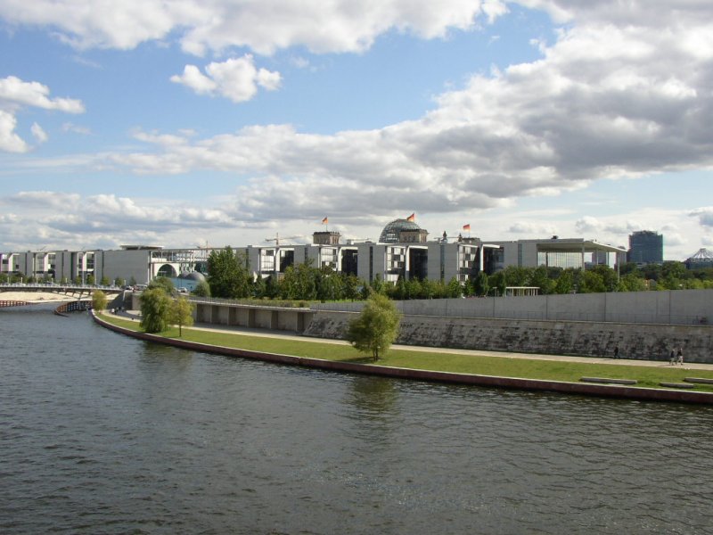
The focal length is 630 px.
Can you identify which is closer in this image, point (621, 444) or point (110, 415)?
point (621, 444)

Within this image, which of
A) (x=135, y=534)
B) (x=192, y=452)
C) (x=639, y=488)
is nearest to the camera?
(x=135, y=534)

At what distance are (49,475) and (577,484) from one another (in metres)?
20.2

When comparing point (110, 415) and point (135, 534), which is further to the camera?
point (110, 415)

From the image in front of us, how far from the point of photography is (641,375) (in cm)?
4075

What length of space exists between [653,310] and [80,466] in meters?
43.2

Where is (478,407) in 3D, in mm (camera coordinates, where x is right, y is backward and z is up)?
(6941, -35688, -8009)

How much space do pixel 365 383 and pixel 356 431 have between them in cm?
1397

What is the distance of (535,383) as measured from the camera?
41375mm

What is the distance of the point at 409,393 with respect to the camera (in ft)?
133

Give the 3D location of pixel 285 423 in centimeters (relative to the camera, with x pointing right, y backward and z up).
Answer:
(-364, -3212, -799)

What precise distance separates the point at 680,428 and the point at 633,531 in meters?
13.6

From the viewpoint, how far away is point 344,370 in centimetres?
5050

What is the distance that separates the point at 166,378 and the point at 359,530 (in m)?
31.1

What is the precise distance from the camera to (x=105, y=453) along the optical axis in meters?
27.0

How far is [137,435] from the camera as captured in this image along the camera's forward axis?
3006 cm

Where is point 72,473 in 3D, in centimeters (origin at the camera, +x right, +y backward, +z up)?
(-1114, -2455, -806)

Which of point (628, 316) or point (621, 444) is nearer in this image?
point (621, 444)

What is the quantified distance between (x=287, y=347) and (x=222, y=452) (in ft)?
112

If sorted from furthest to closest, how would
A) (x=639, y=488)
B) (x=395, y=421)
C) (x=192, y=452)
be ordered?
(x=395, y=421)
(x=192, y=452)
(x=639, y=488)

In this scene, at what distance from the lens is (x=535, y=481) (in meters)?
23.6

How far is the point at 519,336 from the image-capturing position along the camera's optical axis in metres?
53.5

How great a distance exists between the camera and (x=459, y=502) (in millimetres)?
21688
